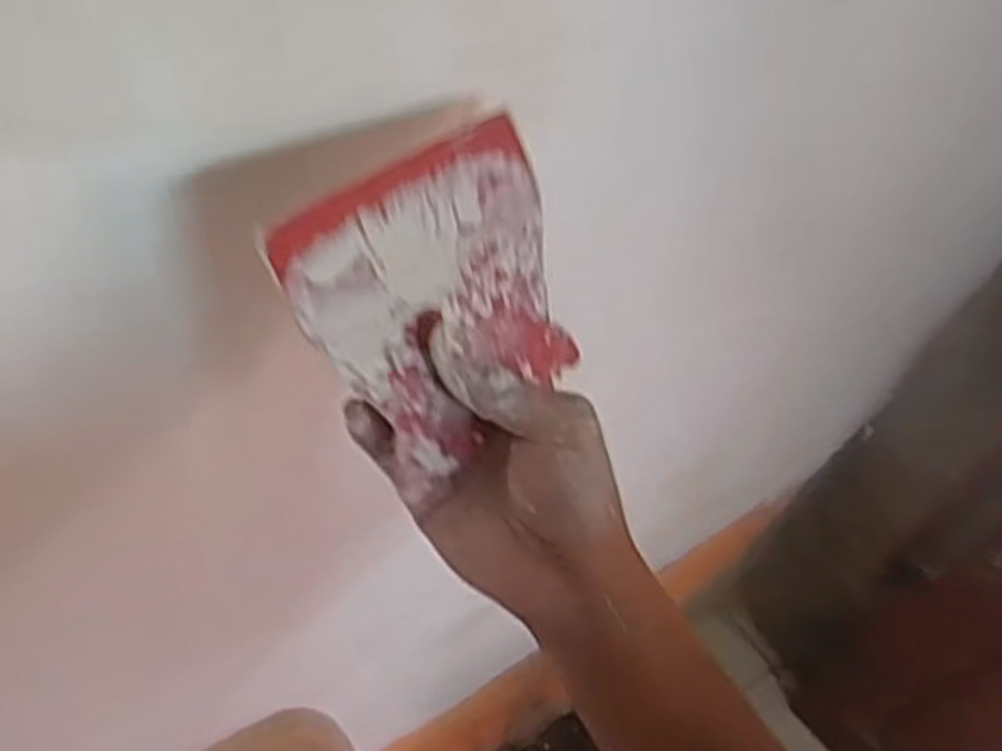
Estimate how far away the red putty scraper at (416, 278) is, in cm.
36.5
